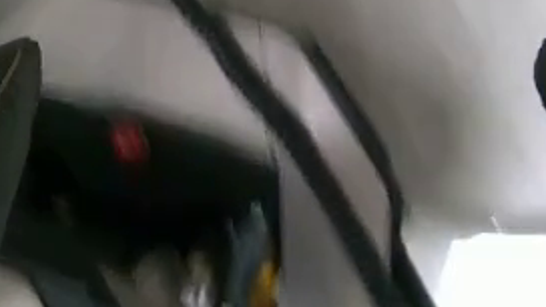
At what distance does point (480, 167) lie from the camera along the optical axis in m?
0.721

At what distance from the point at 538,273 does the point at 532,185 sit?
0.315ft

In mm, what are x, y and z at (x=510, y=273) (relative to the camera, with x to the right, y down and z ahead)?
(254, 127, 733)

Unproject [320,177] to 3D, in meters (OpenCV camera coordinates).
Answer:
(0.035, 0.017, 0.501)

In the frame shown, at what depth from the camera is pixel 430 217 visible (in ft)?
2.444

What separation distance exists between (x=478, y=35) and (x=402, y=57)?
0.271ft

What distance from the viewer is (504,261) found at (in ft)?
2.403

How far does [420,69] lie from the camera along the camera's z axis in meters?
0.715

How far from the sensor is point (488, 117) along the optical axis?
708 mm

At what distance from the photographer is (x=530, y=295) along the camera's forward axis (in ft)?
2.407

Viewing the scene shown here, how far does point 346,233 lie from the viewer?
50.4 centimetres

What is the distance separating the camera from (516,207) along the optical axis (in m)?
0.723

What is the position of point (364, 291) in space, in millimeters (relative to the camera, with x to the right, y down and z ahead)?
(68, 102, 509)

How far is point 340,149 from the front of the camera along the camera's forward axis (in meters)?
0.514
